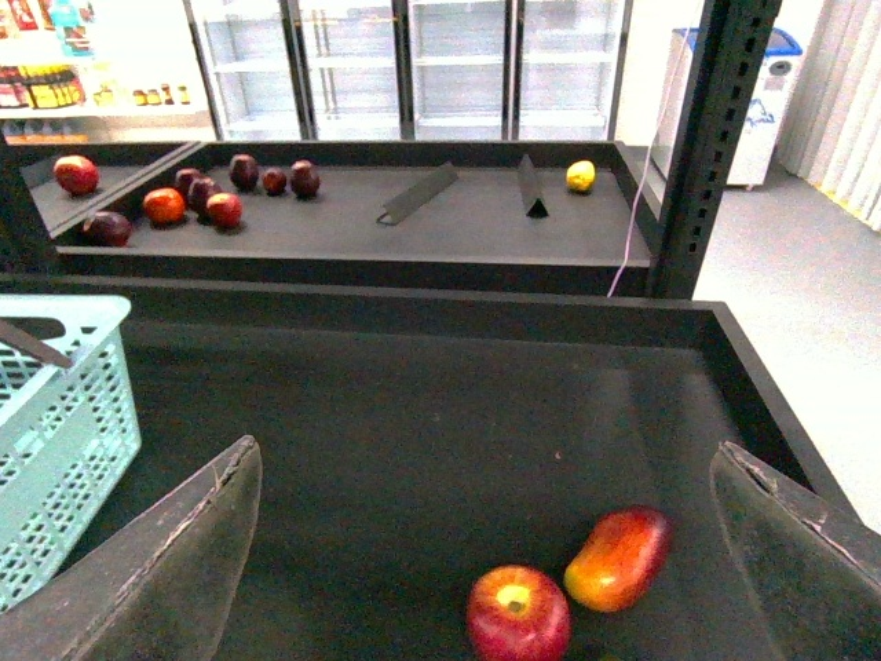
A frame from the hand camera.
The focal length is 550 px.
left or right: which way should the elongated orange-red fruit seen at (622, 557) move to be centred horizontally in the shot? left
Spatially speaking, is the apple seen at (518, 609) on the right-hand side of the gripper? yep
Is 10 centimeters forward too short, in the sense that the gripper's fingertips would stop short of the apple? yep
